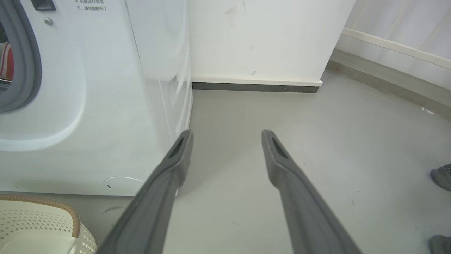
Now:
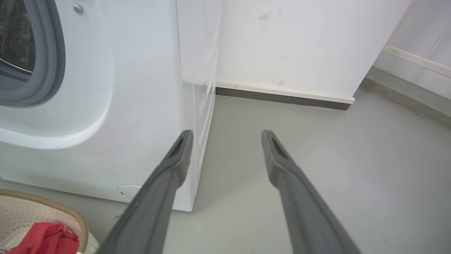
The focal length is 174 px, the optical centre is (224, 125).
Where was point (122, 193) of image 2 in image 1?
[108, 186]
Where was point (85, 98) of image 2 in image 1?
[62, 99]
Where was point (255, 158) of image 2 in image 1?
[234, 144]
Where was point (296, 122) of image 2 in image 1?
[270, 108]
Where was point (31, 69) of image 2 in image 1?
[10, 79]
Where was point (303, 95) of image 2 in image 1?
[275, 82]
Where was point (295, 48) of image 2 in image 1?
[262, 38]
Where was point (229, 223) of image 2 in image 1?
[213, 203]
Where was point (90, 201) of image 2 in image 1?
[79, 200]
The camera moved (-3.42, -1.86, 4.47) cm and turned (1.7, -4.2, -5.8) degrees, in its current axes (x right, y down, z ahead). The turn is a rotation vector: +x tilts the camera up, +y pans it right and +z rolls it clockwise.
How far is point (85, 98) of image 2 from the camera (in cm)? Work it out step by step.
Same point in image 1: (62, 99)
Lens distortion: too large to triangulate
Depth by eye ≈ 24.1 cm
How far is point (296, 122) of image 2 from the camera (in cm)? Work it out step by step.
Same point in image 1: (270, 108)
Lens distortion: small
Corrected for the turn = (270, 108) rotated by (-1.7, 4.2, 5.8) degrees = (285, 118)
Shift in x = 285 − 296 = -11 px
Pixels from centre = 285 − 224 = 61 px
Depth = (focal length × move right − pixels from centre × move ahead) / shift = (174 × (-3.42) − 61 × 4.47) / (-11) = (-595.08 − 272.67) / (-11) = -867.75 / (-11) = 78.9 cm
